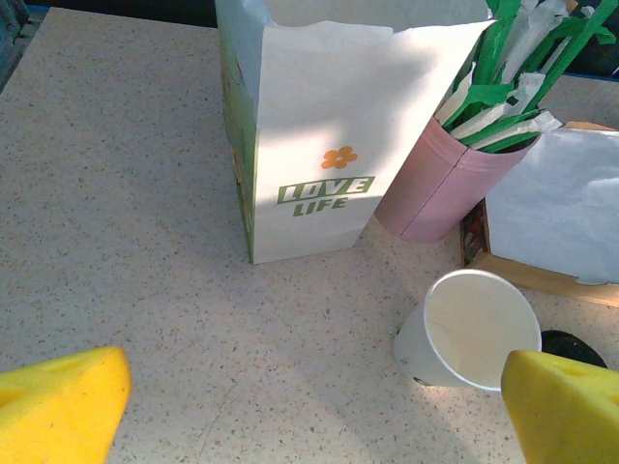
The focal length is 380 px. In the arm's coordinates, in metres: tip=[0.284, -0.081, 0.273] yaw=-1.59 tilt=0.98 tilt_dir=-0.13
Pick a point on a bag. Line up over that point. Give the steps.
Bag: at (336, 84)
Spot straight below the gripper: (267, 415)
Offset right in the image ≈ 0.015 m
Offset up in the image ≈ 0.140 m
Image right, in the arm's axes = (cos(yaw), sin(yaw)) = (cos(-1.59), sin(-1.59)) = (-0.019, -1.000)
Image up, in the arm's axes = (-sin(yaw), cos(yaw)) = (1.000, -0.019)
Move = offset right × image right + offset up × image up = 0.015 × (-0.019, -1.000) + 0.140 × (1.000, -0.019) = (0.140, -0.018) m
New position = tip + move = (0.284, -0.081) + (0.140, -0.018) = (0.424, -0.099) m
Length of the move = √(0.140² + (-0.018)²) = 0.141 m
Lined up to begin with (within 0.02 m)? 0.141 ≥ 0.02, so no
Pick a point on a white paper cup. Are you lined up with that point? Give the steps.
White paper cup: at (456, 340)
Spot straight below the gripper: (267, 415)
Offset right in the image ≈ 0.183 m
Offset up in the image ≈ 0.069 m
Image right, in the arm's axes = (cos(yaw), sin(yaw)) = (cos(-1.59), sin(-1.59)) = (-0.019, -1.000)
Image up, in the arm's axes = (-sin(yaw), cos(yaw)) = (1.000, -0.019)
Move = offset right × image right + offset up × image up = 0.183 × (-0.019, -1.000) + 0.069 × (1.000, -0.019) = (0.066, -0.184) m
New position = tip + move = (0.284, -0.081) + (0.066, -0.184) = (0.350, -0.265) m
Length of the move = √(0.066² + (-0.184)²) = 0.195 m
Lined up (within 0.02 m)? 0.195 ≥ 0.02, so no
